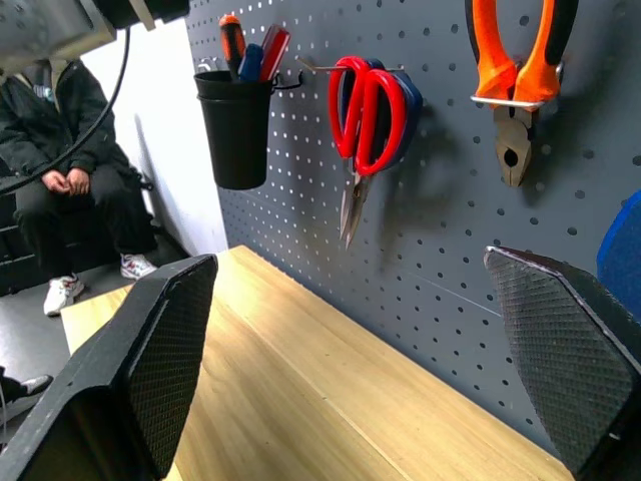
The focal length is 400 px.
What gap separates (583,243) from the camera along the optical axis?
0.251 meters

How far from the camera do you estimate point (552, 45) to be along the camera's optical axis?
7.92 inches

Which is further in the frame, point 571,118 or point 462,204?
point 462,204

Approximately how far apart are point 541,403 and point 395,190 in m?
0.308

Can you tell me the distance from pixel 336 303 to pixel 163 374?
0.490m

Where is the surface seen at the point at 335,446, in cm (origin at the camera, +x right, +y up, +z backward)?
(1.8, -18.1, -34.5)

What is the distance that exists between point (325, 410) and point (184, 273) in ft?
1.117

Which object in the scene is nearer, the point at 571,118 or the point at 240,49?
the point at 571,118

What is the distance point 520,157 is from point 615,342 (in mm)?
215

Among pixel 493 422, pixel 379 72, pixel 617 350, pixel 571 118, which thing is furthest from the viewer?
pixel 493 422

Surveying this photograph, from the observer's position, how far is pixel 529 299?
0.085 meters

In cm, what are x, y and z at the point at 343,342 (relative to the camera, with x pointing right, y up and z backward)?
(3.4, -11.9, -46.5)

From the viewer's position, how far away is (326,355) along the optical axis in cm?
44.9

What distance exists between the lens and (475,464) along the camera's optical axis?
1.034 ft

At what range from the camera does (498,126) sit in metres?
0.248

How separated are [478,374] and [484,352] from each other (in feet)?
0.096

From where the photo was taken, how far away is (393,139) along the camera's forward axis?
0.941 feet

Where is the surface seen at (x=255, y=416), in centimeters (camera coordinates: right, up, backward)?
(-5.7, -17.2, -38.5)

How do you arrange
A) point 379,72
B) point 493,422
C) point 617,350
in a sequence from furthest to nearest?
point 493,422 > point 379,72 > point 617,350

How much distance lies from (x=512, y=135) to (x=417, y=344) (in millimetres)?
264

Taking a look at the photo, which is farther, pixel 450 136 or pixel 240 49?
pixel 240 49

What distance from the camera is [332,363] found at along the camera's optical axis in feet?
1.432

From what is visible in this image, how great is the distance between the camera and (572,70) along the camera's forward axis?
0.224 meters
